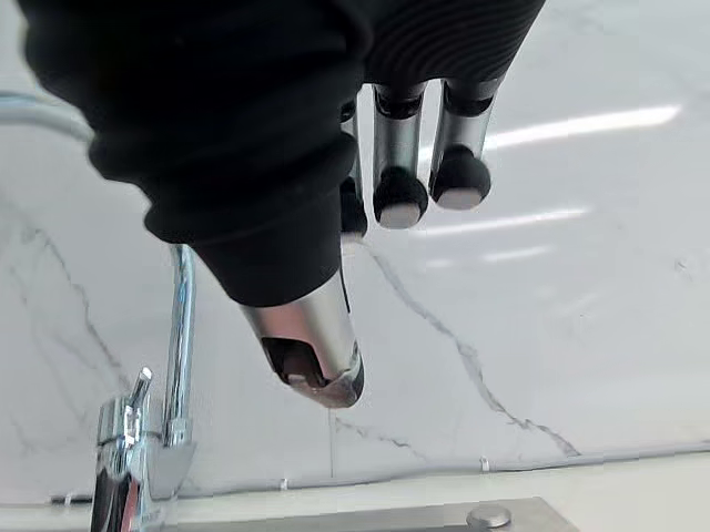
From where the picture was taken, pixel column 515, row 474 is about three hundred forty-six millimetres away.
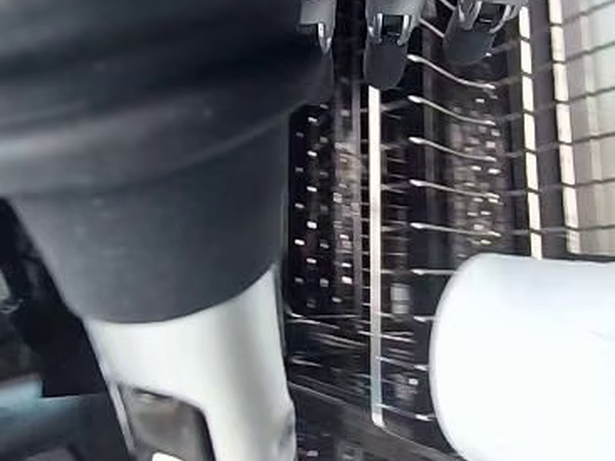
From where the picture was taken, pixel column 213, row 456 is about eighty-two millimetres away.
